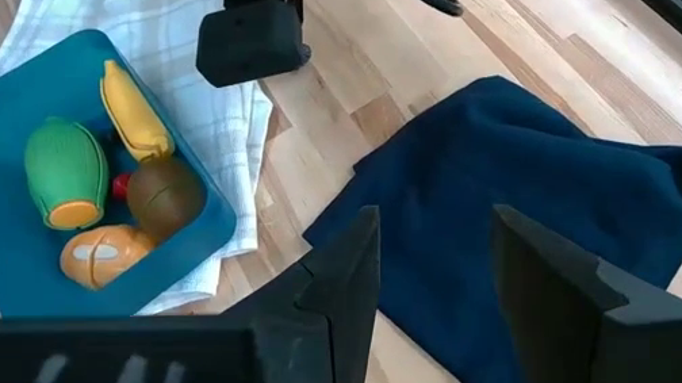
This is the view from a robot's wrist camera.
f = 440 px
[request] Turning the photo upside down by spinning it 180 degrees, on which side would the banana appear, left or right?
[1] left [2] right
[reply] [2] right
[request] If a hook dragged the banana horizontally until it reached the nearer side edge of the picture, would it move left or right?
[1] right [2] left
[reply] [2] left
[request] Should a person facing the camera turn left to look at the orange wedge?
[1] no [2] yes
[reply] [1] no
